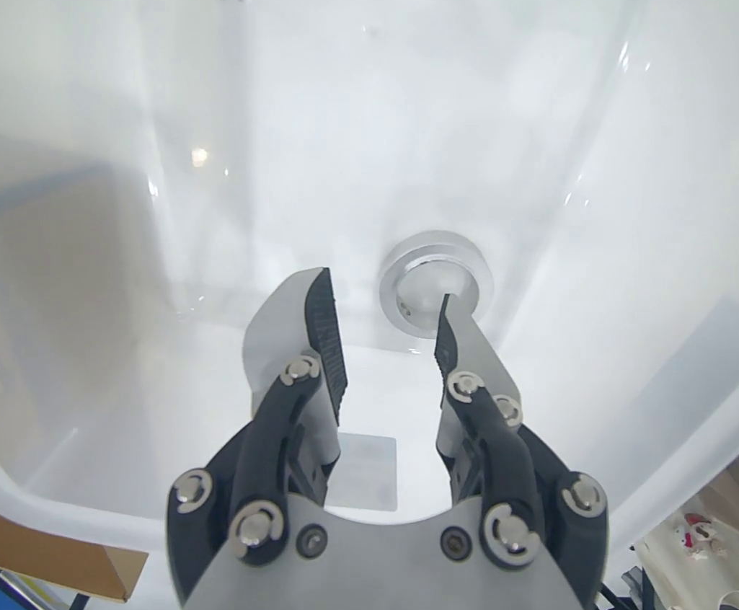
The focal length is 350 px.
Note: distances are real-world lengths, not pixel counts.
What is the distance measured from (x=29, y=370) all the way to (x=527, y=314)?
0.203 meters

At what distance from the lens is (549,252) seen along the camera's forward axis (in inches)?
6.01

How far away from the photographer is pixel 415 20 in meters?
0.110

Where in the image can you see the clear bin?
(19, 489)

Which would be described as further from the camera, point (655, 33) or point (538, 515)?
point (655, 33)

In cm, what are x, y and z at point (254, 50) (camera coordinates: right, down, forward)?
(-4.0, -8.9, 11.6)

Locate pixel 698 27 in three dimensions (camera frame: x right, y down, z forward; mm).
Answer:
(112, -94, 104)

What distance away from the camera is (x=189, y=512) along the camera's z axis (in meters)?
0.067

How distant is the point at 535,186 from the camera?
0.450 ft

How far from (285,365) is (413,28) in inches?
4.59

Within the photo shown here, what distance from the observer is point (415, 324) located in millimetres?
165

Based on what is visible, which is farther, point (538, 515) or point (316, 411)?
point (316, 411)

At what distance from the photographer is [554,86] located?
0.388 ft

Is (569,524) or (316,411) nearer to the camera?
(569,524)

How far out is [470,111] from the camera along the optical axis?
0.407 feet

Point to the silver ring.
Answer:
[416, 280]

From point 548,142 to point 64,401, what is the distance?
0.683ft

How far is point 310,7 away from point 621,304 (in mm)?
181

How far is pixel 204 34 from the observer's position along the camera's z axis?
0.113 m
